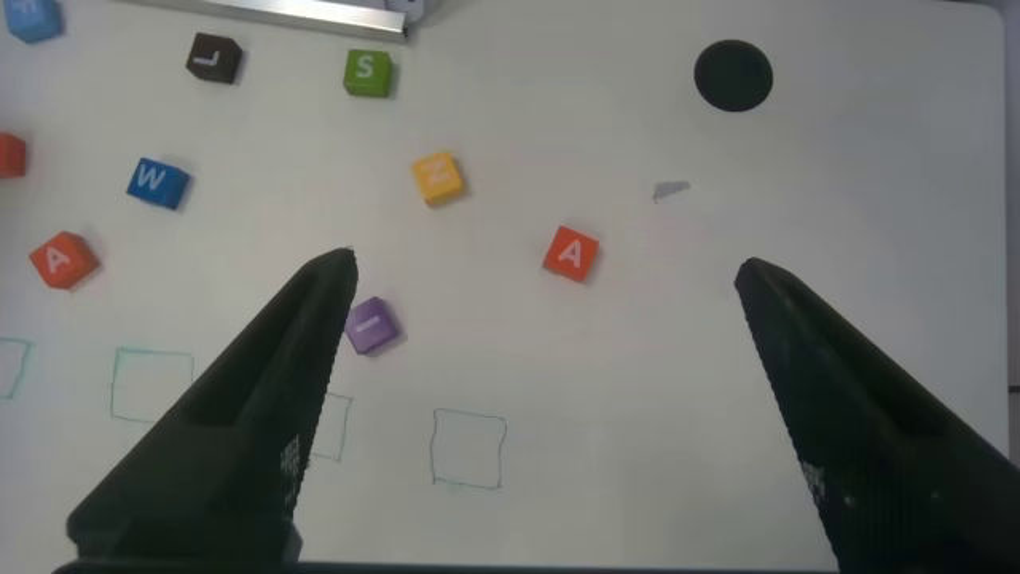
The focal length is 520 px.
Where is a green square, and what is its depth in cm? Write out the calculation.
Location: (370, 66)
Edges: (344, 72), (391, 75)
Apparent span = √((391 - 344)² + (75 - 72)²) = 47 px
Actual span ≈ 3.4 cm
Depth = focal length × actual span / apparent span = 520 × 3.4 / 47 = 37.6 cm
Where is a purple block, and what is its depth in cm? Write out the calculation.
Location: (370, 327)
Edges: (348, 337), (390, 314)
Apparent span = √((390 - 348)² + (337 - 314)²) = 48 px
Actual span ≈ 3.2 cm
Depth = focal length × actual span / apparent span = 520 × 3.2 / 48 = 34.7 cm
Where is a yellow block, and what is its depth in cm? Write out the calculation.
Location: (437, 176)
Edges: (430, 157), (446, 199)
Apparent span = √((446 - 430)² + (199 - 157)²) = 45 px
Actual span ≈ 3.2 cm
Depth = focal length × actual span / apparent span = 520 × 3.2 / 45 = 37.0 cm
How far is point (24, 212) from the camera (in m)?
0.385
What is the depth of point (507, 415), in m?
0.357
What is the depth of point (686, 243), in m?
0.373
